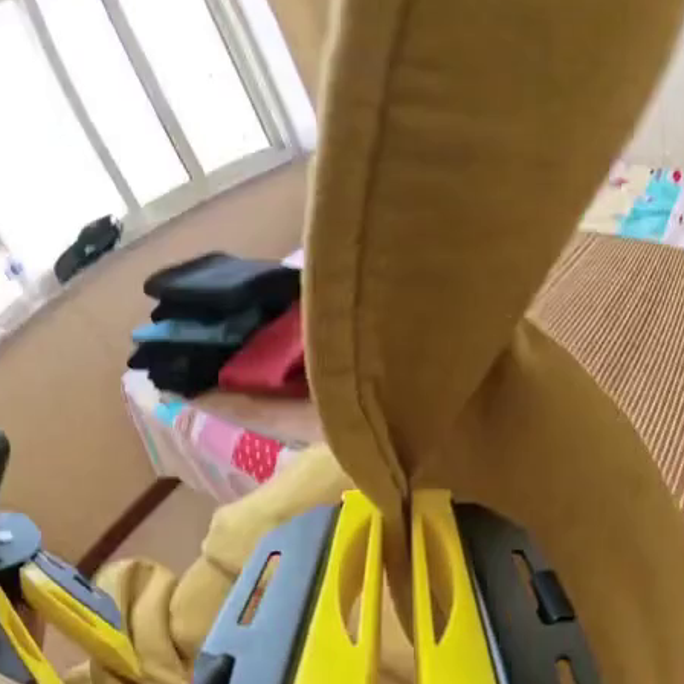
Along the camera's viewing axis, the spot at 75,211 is 188 cm out.
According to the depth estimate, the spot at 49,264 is 182 cm from the camera.
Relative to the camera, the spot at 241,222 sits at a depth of 212 cm.
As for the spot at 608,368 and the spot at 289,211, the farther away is the spot at 289,211.
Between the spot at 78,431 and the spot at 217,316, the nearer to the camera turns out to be the spot at 217,316.
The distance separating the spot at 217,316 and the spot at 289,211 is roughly 142 cm.
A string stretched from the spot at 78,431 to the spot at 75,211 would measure 102 cm.
